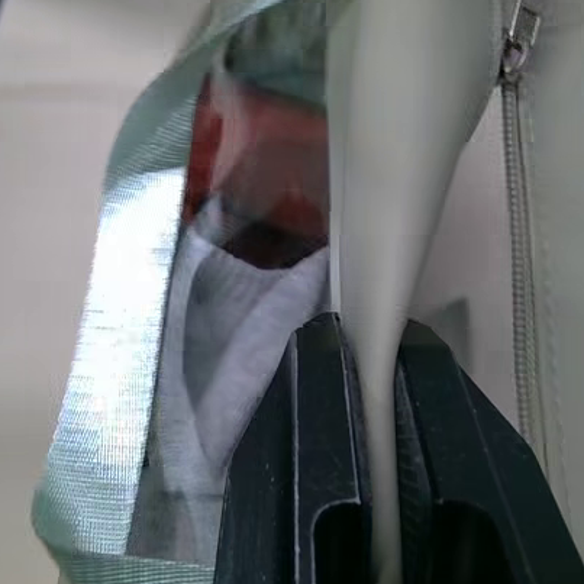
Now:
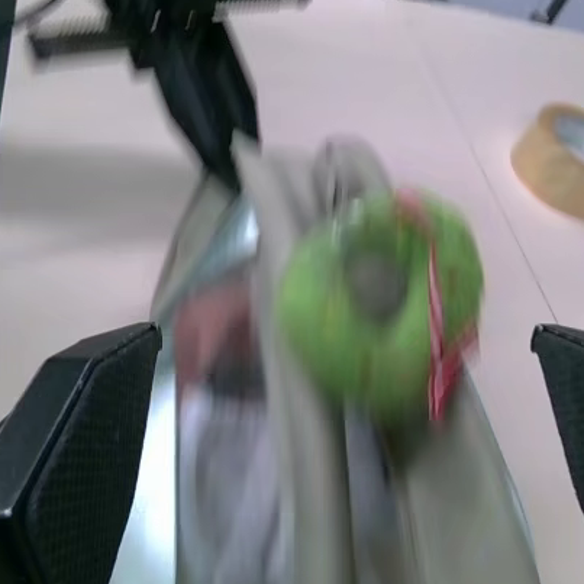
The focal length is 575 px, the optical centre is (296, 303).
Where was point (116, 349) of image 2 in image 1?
on the gripper
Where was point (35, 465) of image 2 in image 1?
on the gripper
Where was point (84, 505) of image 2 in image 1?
on the gripper
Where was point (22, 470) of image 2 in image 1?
on the gripper
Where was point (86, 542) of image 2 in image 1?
on the gripper
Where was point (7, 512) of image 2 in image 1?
on the gripper
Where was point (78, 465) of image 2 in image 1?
on the gripper
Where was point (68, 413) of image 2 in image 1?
on the gripper
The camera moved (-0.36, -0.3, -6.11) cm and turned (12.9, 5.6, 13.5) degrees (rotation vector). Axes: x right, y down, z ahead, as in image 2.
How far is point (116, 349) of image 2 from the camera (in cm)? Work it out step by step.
Same point in image 1: it moves with the camera, so can't triangulate
Depth by eye ~ 8.3 cm
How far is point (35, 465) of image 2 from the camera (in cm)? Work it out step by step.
Same point in image 1: it moves with the camera, so can't triangulate
Depth by eye ~ 6.0 cm
